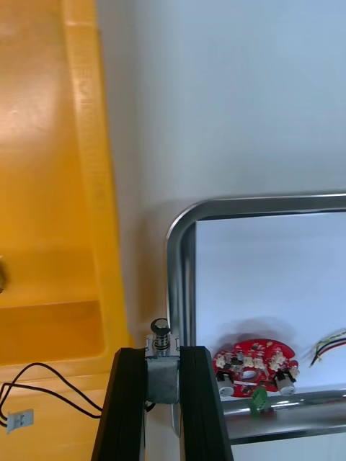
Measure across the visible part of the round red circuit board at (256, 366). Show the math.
True span ≈ 7.2 cm
Edges: (224, 372), (294, 360)
Apparent span = √((294 − 224)² + (372 − 360)²) = 71 px
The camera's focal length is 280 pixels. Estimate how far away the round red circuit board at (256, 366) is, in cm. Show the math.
Depth = focal length × true span ÷ apparent span = 280 × 7.2 ÷ 71 = 28.4 cm
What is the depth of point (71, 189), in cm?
22.5
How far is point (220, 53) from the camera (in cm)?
20.8
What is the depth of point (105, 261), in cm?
17.5
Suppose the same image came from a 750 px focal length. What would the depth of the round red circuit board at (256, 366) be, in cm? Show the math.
Depth = focal length × true span ÷ apparent span = 750 × 7.2 ÷ 71 = 76.1 cm
